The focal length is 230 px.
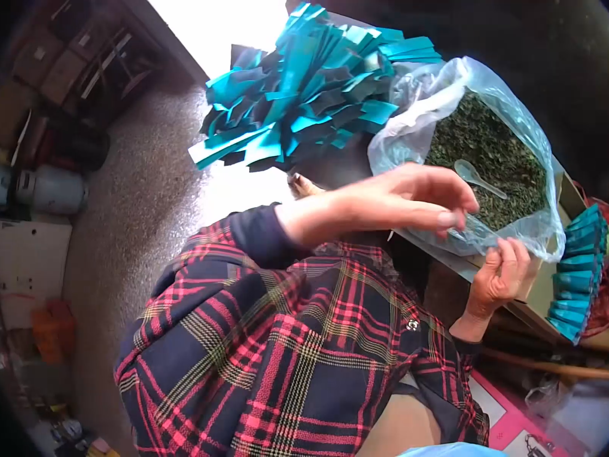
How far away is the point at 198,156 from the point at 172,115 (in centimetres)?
118.0

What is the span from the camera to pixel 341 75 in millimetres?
285

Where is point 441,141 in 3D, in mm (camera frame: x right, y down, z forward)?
(231, -149, 327)

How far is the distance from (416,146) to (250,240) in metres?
0.30

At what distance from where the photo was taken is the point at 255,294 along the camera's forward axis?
0.534 ft

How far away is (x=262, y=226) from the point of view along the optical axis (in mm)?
262

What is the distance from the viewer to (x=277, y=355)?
0.384 feet

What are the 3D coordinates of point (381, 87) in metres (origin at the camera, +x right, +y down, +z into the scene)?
(0.123, -0.232, 0.318)

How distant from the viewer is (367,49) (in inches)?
12.44

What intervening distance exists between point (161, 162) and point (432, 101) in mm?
1345

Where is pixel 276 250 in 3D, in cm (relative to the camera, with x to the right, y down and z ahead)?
(-3.2, 2.5, 26.8)

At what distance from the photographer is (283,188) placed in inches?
39.14

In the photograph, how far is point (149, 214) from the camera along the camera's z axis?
1136mm

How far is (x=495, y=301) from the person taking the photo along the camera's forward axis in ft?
0.71

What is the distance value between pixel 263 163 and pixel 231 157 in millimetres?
73

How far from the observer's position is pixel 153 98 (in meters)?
1.18
